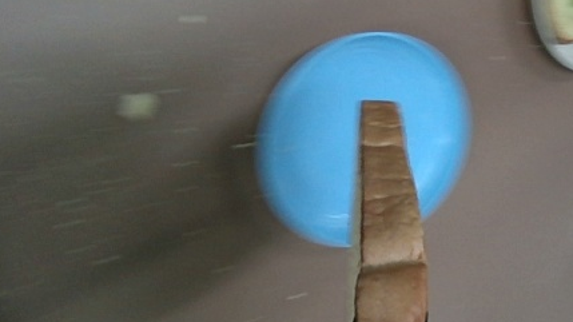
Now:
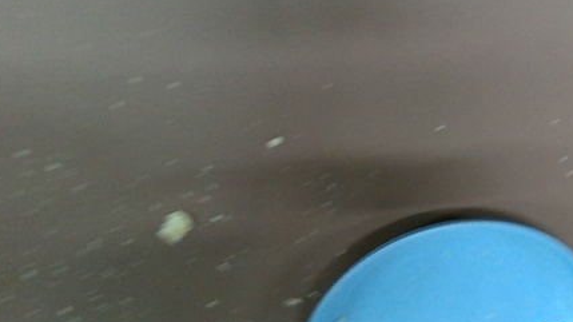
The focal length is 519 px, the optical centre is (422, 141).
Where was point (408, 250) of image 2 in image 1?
[311, 77]
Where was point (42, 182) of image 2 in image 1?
[15, 94]
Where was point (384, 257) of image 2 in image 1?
[296, 87]
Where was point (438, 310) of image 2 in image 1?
[348, 121]
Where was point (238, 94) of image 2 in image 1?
out of view
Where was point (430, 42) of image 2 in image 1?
out of view
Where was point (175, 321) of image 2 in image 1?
[157, 185]
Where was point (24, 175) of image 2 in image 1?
out of view
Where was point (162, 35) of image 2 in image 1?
out of view
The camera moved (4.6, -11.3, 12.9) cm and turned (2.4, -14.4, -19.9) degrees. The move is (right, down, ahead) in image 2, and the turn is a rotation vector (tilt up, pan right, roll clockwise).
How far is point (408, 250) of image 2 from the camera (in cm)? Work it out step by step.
In image 1: (311, 77)
Lens distortion: small
Without the rotation = (311, 77) rotated by (-2.4, 14.4, 19.9) degrees = (465, 89)
Disparity in y = 89 - 250 = -161 px
Pixels from centre = 89 - 141 = -52 px
Depth = (focal length * move down - pixels from centre * move ahead) / disparity = (519 * (-11.3) - (-52) * 12.9) / (-161) = (-5864.7 - (-670.8)) / (-161) = -5193.9 / (-161) = 32.3 cm
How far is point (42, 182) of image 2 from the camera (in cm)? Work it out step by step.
In image 1: (15, 94)
Lens distortion: small
Without the rotation = (15, 94) rotated by (-2.4, 14.4, 19.9) degrees = (223, 24)
Disparity in x = 223 - 42 = 181 px
Pixels from centre = 223 - 422 = -199 px
Depth = (focal length * move right - pixels from centre * move ahead) / disparity = (519 * 4.6 - (-199) * 12.9) / 181 = (2387.4 - (-2567.1)) / 181 = 4954.5 / 181 = 27.4 cm
